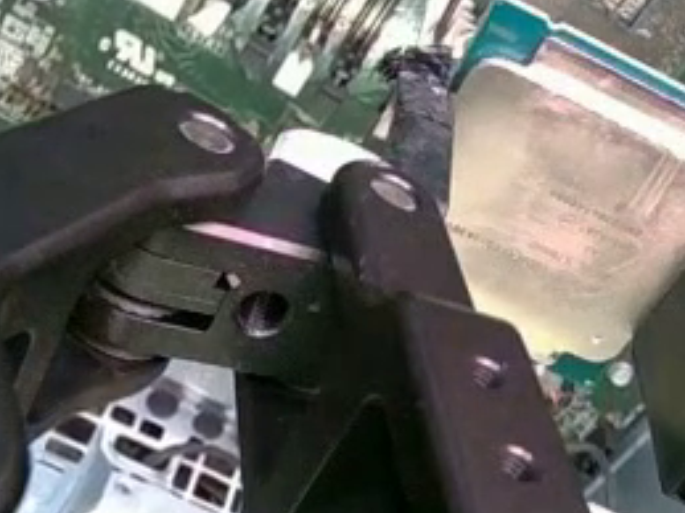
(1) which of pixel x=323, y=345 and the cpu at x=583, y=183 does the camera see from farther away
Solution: the cpu at x=583, y=183
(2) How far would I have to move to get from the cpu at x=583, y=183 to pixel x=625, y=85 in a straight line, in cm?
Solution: 1.4cm
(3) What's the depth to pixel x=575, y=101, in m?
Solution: 0.135m
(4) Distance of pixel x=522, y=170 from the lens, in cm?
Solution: 14.2cm
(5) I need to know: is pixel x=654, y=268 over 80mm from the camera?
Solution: yes
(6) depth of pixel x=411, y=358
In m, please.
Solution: 0.084m
